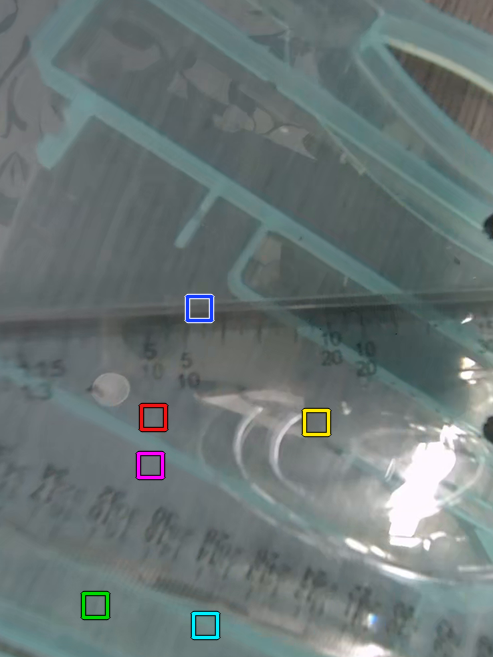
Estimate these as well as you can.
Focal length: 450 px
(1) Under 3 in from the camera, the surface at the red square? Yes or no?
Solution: No
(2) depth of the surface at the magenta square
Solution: 3.8 in
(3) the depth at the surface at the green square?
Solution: 3.7 in
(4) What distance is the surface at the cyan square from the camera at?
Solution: 3.9 in
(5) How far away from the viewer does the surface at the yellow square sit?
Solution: 4.1 in
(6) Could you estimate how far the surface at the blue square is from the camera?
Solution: 3.9 in
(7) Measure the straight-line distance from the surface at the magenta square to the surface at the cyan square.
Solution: 1.4 in
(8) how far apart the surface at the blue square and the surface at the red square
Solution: 1.0 in
